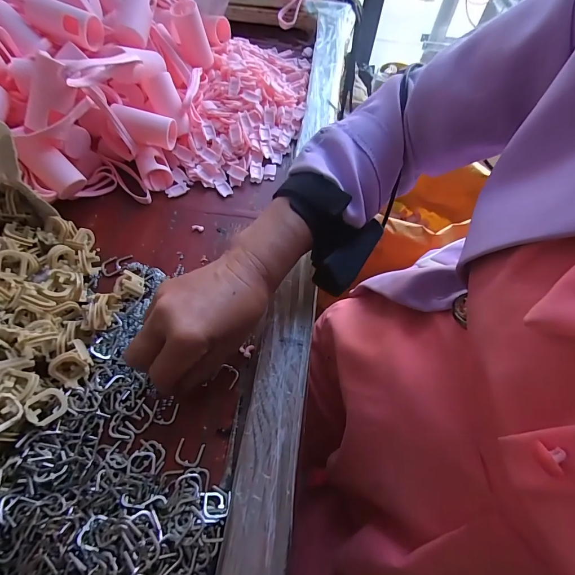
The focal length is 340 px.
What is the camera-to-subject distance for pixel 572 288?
0.430ft

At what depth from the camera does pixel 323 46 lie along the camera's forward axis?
480mm

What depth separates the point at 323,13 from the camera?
512 mm

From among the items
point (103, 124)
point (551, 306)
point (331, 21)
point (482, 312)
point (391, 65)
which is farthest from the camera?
point (391, 65)

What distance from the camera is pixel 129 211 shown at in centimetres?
35.9

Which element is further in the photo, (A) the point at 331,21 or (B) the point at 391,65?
(B) the point at 391,65

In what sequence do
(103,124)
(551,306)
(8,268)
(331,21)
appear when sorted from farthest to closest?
(331,21)
(103,124)
(8,268)
(551,306)

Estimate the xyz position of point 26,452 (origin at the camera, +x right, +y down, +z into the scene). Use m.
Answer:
(-0.173, 0.109, 0.223)

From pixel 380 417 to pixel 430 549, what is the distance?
0.304ft

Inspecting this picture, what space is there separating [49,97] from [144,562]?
354 mm

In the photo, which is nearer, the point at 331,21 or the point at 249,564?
the point at 249,564

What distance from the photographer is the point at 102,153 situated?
372 mm

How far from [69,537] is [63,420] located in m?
0.07

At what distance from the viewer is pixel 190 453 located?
24.7cm

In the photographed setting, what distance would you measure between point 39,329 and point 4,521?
123 millimetres

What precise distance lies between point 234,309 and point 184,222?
17.5cm

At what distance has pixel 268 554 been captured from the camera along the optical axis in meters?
0.21

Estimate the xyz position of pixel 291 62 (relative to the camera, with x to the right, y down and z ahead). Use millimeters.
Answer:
(5, -332, 496)

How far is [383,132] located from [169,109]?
0.806 ft

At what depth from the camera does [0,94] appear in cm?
31.7

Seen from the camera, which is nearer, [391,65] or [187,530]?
[187,530]

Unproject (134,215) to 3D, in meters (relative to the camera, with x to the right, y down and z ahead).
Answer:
(-0.162, -0.077, 0.357)

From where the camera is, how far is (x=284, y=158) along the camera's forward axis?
40.6cm
